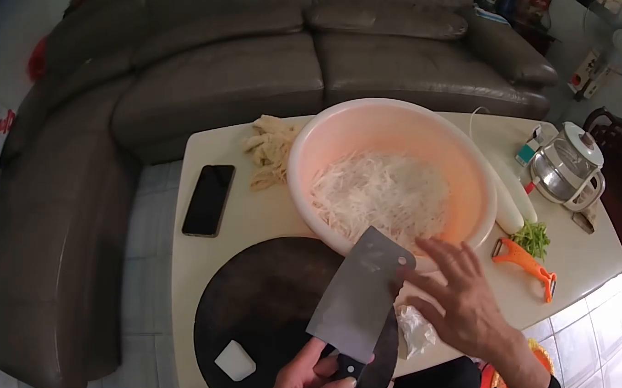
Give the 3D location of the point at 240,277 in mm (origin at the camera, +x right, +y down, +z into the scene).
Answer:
(-113, 127, 418)

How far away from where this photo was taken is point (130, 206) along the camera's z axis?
111.4cm

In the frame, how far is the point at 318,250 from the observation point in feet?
1.47

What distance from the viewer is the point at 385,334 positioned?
0.36 meters

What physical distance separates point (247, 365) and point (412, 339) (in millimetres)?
255

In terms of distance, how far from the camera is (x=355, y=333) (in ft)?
0.91

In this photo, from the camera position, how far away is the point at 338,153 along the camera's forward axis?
1.889ft

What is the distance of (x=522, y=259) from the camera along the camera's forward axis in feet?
1.40

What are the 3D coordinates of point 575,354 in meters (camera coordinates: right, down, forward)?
(1.114, 0.664, 0.643)

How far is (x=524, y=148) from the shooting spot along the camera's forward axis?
1.952 feet

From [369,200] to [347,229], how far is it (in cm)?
7.2

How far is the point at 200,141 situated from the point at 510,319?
77.3cm

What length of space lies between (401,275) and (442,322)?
3.43 inches

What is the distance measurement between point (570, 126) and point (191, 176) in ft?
2.94

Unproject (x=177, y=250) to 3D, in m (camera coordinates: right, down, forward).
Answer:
(-0.257, 0.099, 0.488)

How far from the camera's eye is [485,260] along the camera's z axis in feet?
1.51

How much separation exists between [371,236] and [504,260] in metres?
0.31

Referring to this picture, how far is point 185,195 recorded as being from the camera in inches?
21.83
